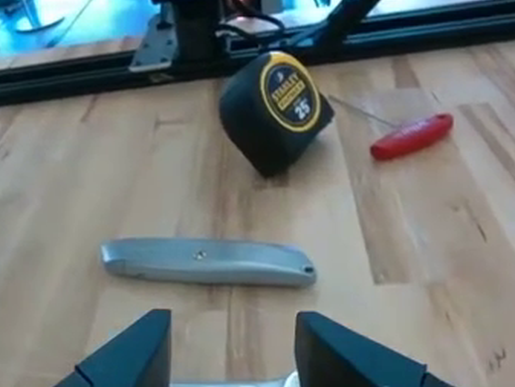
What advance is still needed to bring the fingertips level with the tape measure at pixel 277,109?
29.2 cm or so.
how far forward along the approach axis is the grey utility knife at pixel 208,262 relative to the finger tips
Approximately 20.7 cm.
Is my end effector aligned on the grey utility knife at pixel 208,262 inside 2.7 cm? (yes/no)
No.
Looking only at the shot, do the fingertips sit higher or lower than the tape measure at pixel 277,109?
In the shot, the fingertips appear lower than the tape measure at pixel 277,109.
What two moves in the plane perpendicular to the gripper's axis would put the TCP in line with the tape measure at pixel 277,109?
To line the gripper up with the tape measure at pixel 277,109 in its own frame, it should move 5.5 cm to the right and 2.6 cm up.
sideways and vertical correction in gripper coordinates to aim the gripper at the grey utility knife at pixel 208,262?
It's 0.2 cm to the right and 6.5 cm down.
